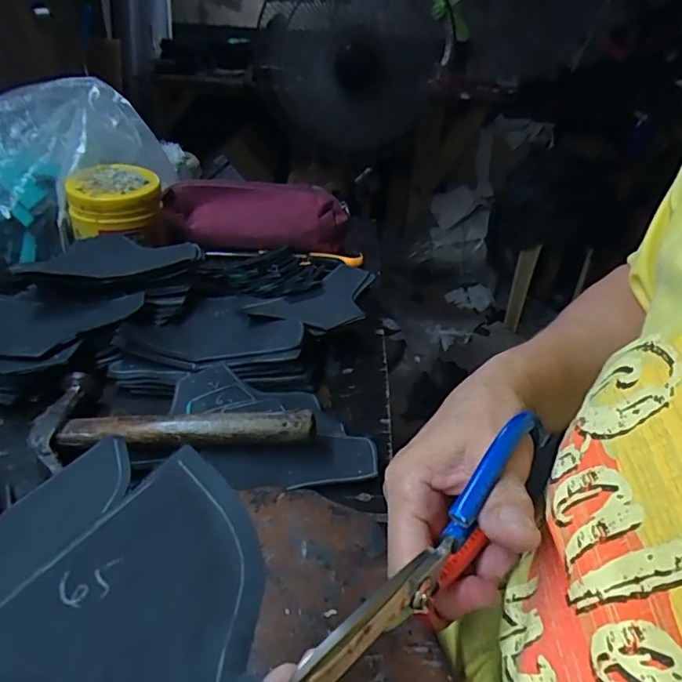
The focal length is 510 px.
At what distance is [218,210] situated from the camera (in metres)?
0.616

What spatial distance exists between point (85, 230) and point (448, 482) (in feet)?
1.574

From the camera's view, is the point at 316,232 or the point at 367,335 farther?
the point at 316,232

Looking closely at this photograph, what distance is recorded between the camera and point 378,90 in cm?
129.1

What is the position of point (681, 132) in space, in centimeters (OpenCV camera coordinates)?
(109.2, -67.0, 162.3)

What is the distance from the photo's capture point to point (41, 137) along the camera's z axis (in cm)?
58.5

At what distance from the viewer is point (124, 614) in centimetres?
14.0

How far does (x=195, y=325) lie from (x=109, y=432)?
13.2 centimetres

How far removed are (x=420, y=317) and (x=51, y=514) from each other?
5.697ft

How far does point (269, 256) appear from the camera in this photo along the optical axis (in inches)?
23.18

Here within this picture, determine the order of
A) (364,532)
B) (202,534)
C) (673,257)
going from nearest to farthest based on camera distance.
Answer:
(202,534)
(673,257)
(364,532)

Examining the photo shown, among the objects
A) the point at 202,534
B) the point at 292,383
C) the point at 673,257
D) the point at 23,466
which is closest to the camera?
the point at 202,534

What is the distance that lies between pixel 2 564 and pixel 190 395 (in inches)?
6.45

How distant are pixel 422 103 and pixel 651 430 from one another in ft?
4.921

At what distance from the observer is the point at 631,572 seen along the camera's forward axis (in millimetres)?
161

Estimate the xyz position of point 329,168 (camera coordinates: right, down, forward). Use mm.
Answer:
(-36, -542, 1596)

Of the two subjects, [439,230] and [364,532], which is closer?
[364,532]

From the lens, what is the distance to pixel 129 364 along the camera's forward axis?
1.337 ft

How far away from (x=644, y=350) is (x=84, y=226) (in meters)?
0.535

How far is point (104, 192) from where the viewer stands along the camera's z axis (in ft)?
1.742

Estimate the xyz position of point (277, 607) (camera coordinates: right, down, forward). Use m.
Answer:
(-0.031, 0.131, 0.248)

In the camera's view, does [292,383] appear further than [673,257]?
Yes

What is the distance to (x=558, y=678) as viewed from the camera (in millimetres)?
182
